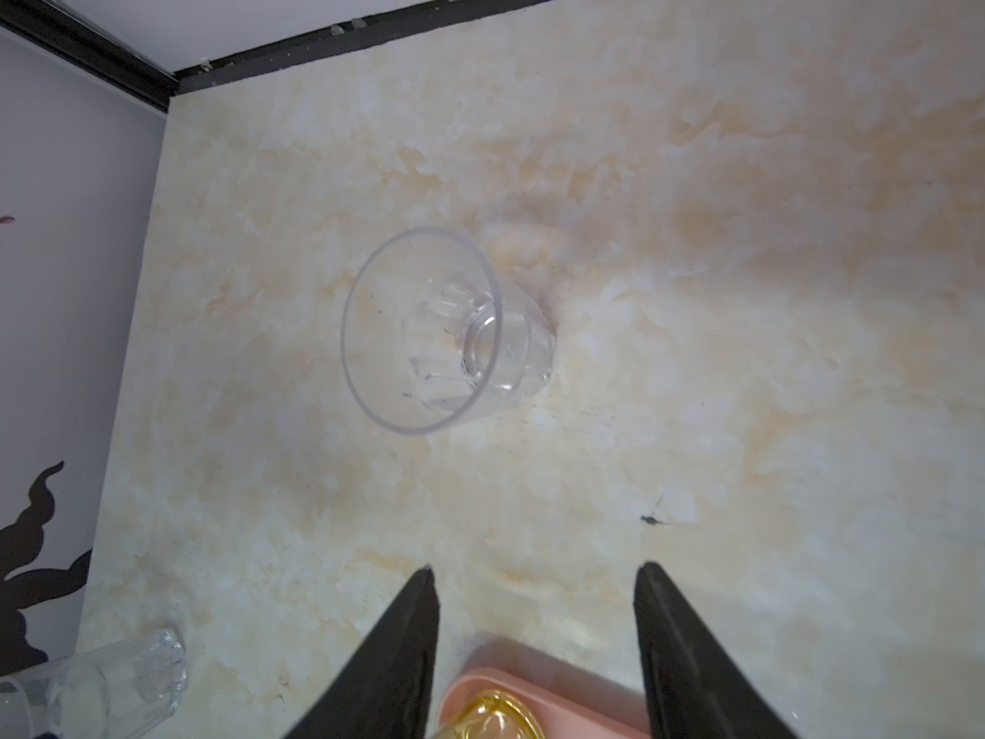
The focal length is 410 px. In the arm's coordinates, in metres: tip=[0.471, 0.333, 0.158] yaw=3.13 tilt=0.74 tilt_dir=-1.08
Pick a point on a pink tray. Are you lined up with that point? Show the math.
Pink tray: at (554, 714)
Spot straight below the gripper: (636, 494)
Gap right in the image ≈ -0.048 m
Gap up in the image ≈ -0.109 m
Image right, in the arm's axes = (cos(yaw), sin(yaw)) = (cos(3.13), sin(3.13)) = (-1.000, 0.012)
Image up, in the arm's axes = (-sin(yaw), cos(yaw)) = (-0.012, -1.000)
Move = gap right × image right + gap up × image up = -0.048 × (-1.000, 0.012) + (-0.109) × (-0.012, -1.000) = (0.049, 0.108) m
Goal = tip + move = (0.471, 0.333) + (0.049, 0.108) = (0.520, 0.441) m
Distance to move = √(0.049² + 0.108²) = 0.119 m
Lined up (within 0.02 m)? 0.119 ≥ 0.02, so no
